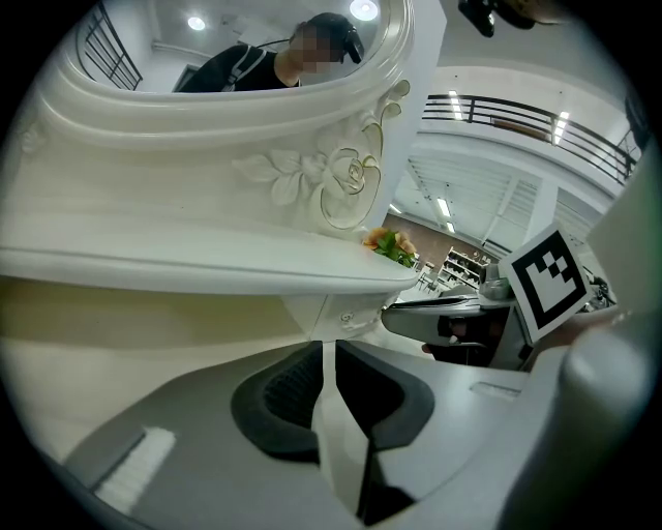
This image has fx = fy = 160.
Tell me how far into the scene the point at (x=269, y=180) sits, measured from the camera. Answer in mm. 151
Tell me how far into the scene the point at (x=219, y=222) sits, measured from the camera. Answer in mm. 120
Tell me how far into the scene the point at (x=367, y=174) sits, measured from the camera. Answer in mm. 227
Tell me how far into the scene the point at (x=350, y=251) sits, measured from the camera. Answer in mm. 194
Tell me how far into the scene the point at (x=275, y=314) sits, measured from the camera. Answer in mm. 168
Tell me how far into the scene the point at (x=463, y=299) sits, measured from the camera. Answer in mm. 131
